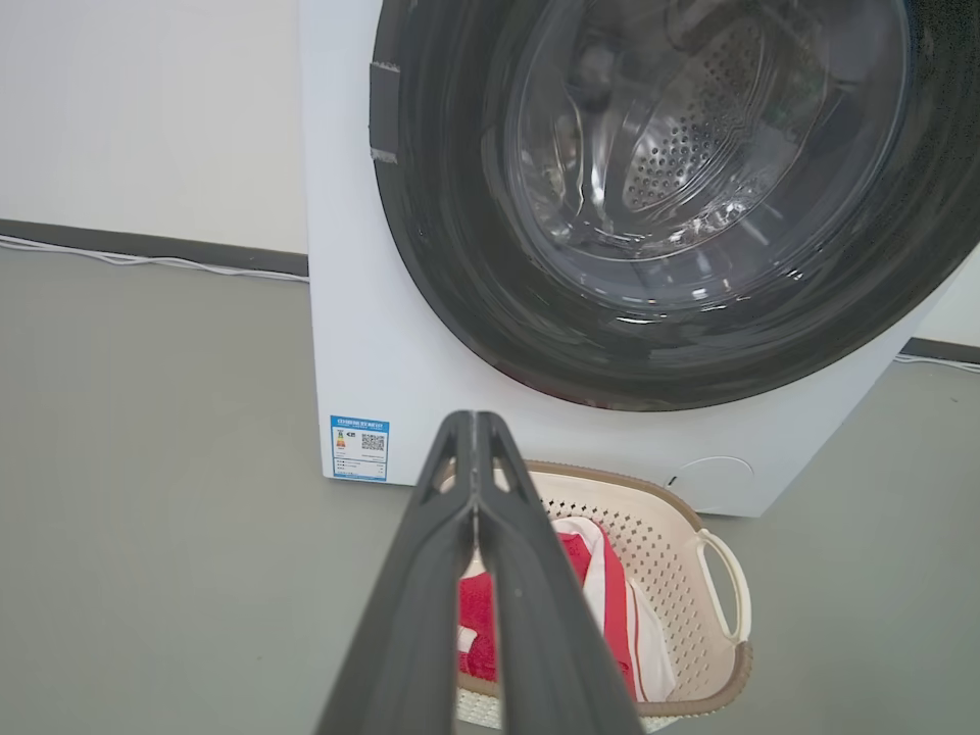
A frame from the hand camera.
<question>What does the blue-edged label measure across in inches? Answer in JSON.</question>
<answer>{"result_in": 2.6}</answer>
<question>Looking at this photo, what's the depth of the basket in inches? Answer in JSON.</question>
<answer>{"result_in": 21.8}</answer>
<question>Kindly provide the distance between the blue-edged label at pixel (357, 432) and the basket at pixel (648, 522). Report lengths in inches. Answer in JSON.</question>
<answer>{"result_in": 13.7}</answer>
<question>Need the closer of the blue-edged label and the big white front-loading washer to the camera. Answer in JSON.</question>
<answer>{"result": "big white front-loading washer"}</answer>
